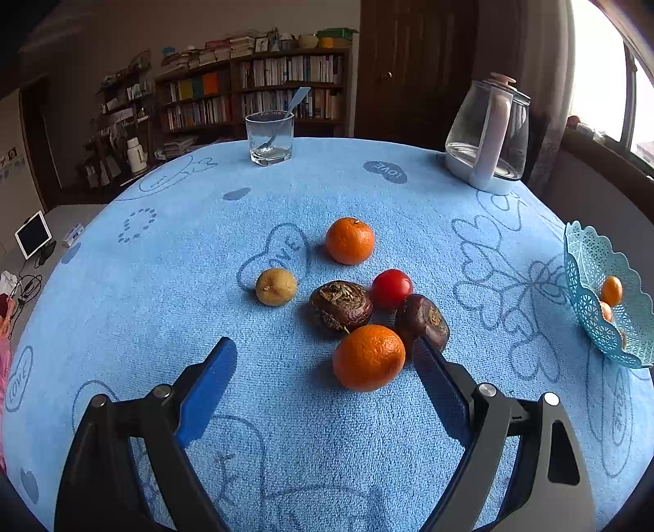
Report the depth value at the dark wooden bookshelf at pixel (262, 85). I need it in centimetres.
140.0 cm
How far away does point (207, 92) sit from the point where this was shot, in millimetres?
1462 mm
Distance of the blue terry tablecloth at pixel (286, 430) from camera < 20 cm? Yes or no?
yes
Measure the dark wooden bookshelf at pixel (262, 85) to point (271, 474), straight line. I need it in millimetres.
1970 mm
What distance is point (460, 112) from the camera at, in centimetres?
32.2 cm
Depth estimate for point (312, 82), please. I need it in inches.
52.8 in
